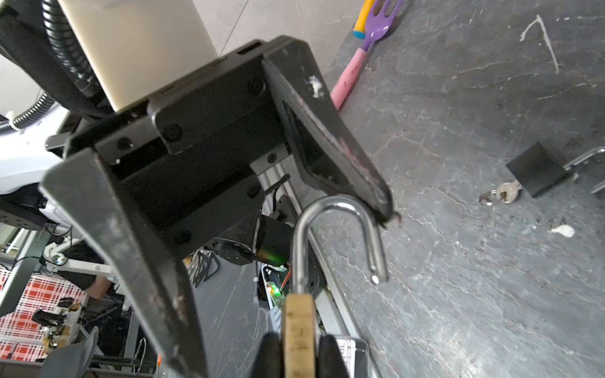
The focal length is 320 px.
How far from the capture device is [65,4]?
0.09 meters

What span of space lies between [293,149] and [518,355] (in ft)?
0.69

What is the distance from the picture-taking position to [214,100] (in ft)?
0.44

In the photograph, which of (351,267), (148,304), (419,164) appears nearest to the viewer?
(148,304)

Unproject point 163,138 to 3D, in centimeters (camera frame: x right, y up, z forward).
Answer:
(-5.8, 2.0, 13.1)

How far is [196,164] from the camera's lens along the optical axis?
14.7 centimetres

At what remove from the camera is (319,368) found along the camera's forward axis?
7.8 centimetres

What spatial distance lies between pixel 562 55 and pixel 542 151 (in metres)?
0.09

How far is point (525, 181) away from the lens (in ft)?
0.82

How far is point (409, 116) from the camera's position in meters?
0.39

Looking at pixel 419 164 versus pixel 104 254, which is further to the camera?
pixel 419 164

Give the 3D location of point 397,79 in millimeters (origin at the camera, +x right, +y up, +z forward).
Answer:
(130, 141, 432)

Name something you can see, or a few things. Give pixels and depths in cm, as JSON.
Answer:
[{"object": "brass padlock", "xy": [297, 351], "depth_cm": 8.1}]

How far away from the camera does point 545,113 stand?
26.4 centimetres

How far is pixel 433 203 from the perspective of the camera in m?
0.33

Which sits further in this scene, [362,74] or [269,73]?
[362,74]

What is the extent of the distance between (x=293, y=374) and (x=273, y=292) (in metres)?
0.38

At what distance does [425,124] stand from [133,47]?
0.32 meters
